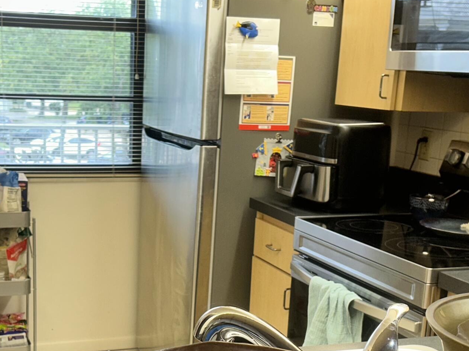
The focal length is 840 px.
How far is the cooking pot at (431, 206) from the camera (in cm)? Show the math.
Endpoints: (409, 204), (449, 202)
Real size ≈ 14.0 cm
Size in the image = √((449 − 409)² + (204 − 202)²) = 40 px
Depth = focal length × real size / size in the image = 840 × 14.0 / 40 = 294.0 cm
